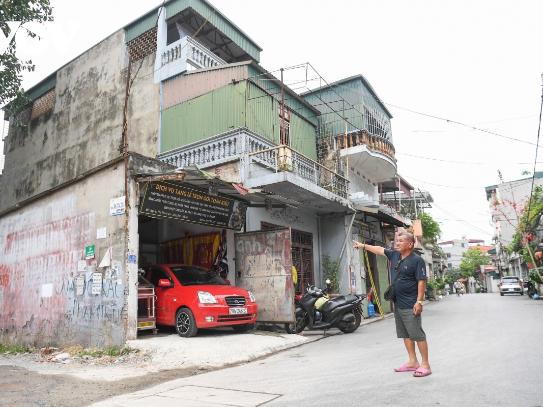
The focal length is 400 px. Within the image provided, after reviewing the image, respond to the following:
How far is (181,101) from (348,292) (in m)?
8.34

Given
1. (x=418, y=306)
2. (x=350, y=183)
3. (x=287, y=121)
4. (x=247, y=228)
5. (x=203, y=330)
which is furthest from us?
(x=350, y=183)

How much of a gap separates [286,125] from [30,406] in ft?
34.7

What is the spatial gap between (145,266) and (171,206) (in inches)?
79.9

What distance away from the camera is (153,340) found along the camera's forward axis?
7.39 metres

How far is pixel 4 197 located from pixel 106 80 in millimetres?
7773

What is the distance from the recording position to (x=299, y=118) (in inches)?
556

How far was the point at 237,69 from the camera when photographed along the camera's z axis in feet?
37.8

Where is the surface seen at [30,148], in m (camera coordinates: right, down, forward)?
(-10.53, -2.42, 17.28)

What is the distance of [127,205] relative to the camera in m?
7.55

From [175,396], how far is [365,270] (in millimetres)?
12446

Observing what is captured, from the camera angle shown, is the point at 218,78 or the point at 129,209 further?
the point at 218,78

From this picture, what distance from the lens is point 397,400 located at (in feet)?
12.0

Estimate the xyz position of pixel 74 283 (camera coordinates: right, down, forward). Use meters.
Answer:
(-4.11, 1.67, 8.24)

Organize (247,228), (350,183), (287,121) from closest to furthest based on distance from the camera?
(247,228) → (287,121) → (350,183)

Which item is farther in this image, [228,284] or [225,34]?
[225,34]

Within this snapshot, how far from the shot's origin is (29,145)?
17.4 meters

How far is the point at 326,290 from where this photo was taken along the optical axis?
10421 millimetres

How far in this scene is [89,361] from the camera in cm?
693

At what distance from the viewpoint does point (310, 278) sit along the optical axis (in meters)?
13.4

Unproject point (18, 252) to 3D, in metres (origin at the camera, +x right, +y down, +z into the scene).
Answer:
(-6.43, 1.25, 10.04)

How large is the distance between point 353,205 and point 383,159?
12.0ft
